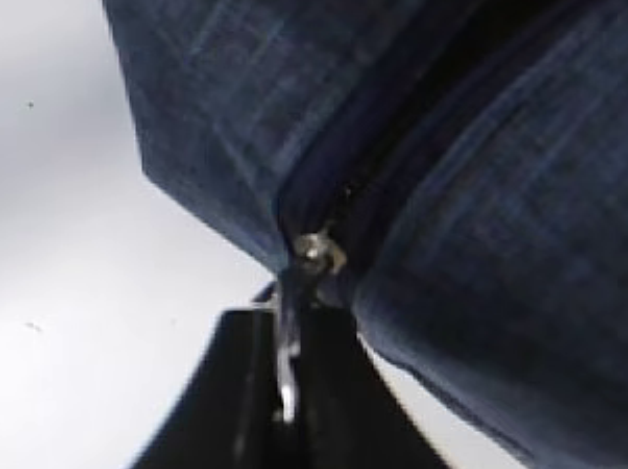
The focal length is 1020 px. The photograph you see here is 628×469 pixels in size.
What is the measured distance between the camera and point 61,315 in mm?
304

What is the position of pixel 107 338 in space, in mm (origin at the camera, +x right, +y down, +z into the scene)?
(-60, 30, 301)

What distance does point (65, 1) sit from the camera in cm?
30.8

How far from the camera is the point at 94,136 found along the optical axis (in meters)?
0.30

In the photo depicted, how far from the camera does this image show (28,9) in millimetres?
310

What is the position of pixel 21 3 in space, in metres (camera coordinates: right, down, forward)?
(-0.090, -0.072, 0.311)

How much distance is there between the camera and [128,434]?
29.9 centimetres

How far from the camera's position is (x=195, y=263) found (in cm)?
29.7

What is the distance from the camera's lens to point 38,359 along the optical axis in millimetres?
305

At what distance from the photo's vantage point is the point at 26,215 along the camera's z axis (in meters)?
0.31

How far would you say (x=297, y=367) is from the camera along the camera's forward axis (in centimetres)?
10.2

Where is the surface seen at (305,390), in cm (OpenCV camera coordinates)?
(-0.1, 1.5, 9.8)
